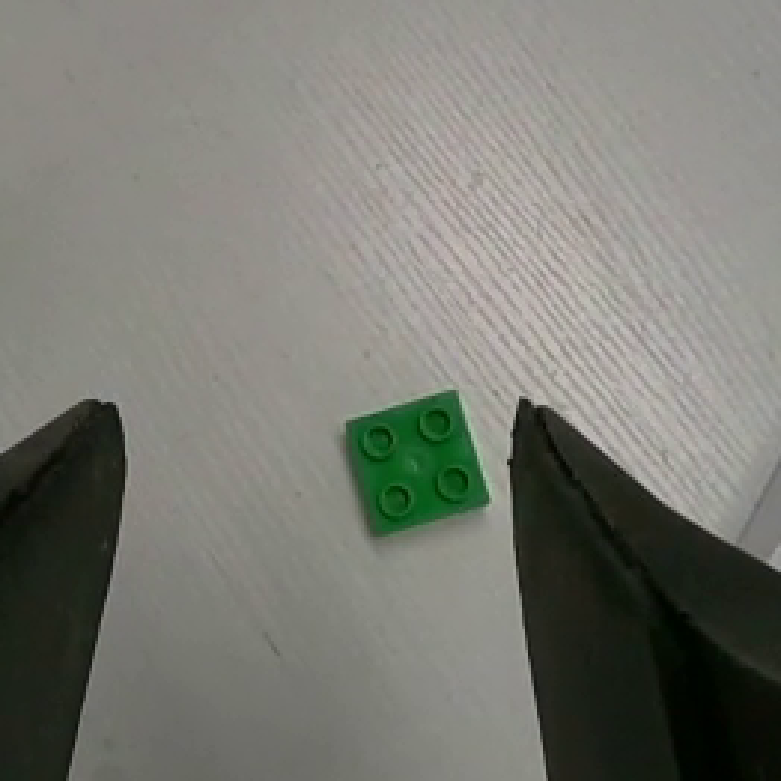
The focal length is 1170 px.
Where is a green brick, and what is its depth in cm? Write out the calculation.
Position in the image: (418, 460)
Endpoints: (357, 481), (472, 447)
Apparent span = √((472 − 357)² + (481 − 447)²) = 120 px
True span ≈ 3.2 cm
Depth = focal length × true span ÷ apparent span = 1170 × 3.2 ÷ 120 = 31.2 cm
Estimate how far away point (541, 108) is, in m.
0.346
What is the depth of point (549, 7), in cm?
35.2
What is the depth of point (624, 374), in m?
0.330
